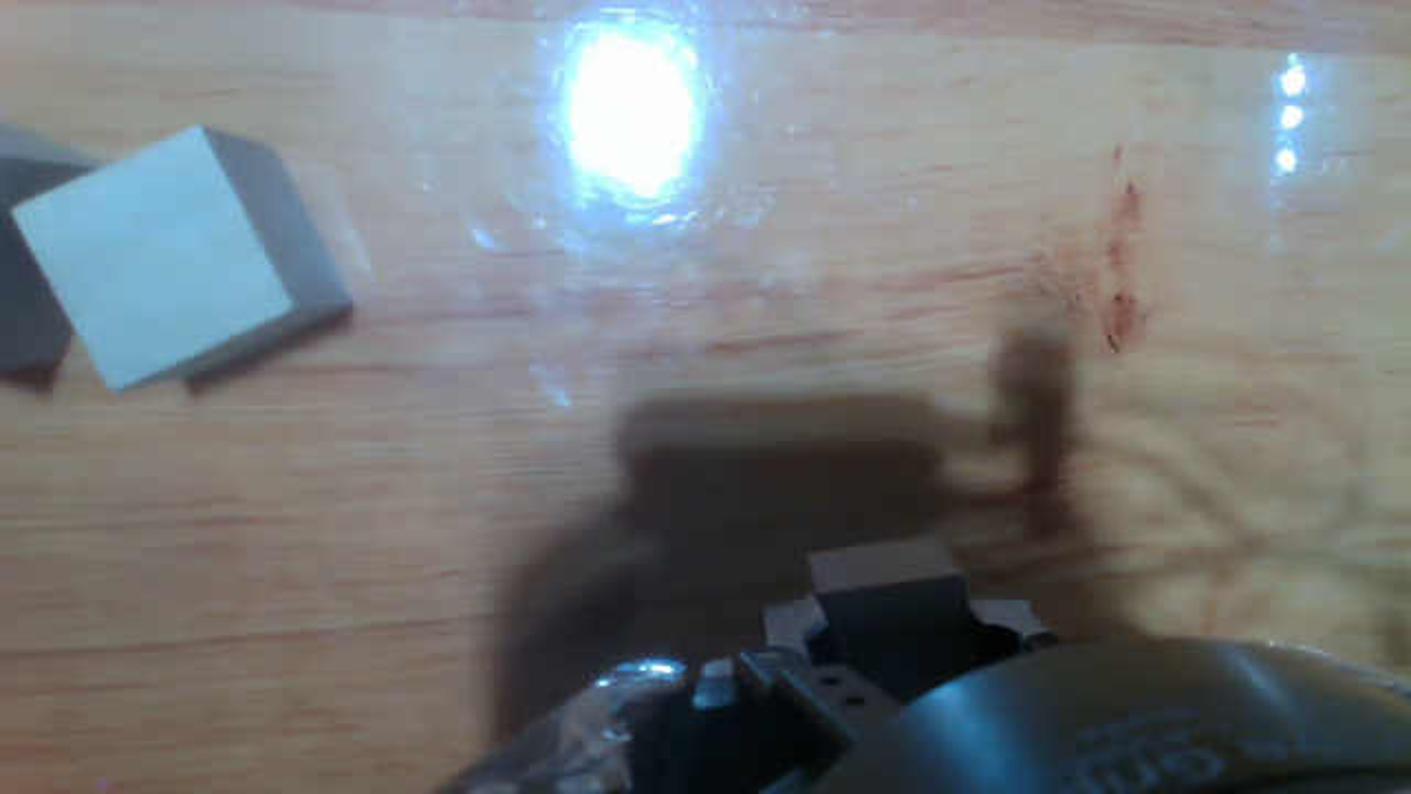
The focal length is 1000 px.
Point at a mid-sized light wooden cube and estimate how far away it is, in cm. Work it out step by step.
Location: (166, 252)
Edge pixels: (67, 314), (301, 200)
Size in pixels = sqrt((301 - 67)**2 + (314 - 200)**2) = 260 px
Physical size ~ 6.5 cm
Depth = focal length * physical size / size in pixels = 1000 * 6.5 / 260 = 25.0 cm
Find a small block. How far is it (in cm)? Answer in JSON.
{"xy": [891, 594], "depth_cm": 16.0}
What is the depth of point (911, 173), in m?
0.30
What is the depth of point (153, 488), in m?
0.30
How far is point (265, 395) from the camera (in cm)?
29.5
